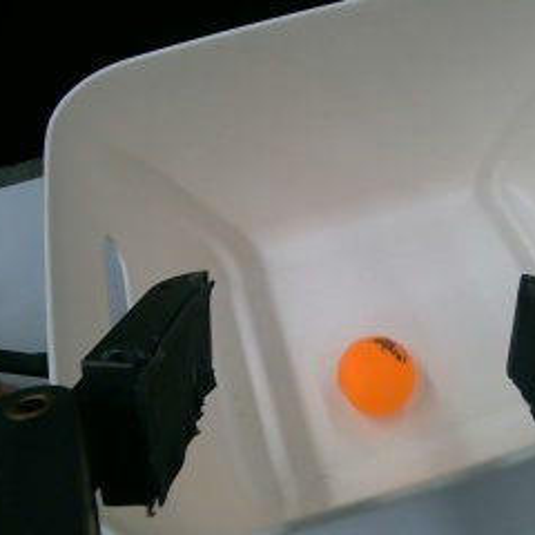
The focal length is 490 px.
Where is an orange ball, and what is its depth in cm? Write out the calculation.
Location: (375, 366)
Edge pixels: (349, 347), (405, 402)
Size in pixels = √((405 - 349)² + (402 - 347)²) = 78 px
True size ≈ 4.1 cm
Distance from the camera = focal length × true size / size in pixels = 490 × 4.1 / 78 = 25.8 cm
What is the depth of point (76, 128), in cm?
18.6
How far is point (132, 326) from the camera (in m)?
0.078
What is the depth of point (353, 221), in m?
0.310
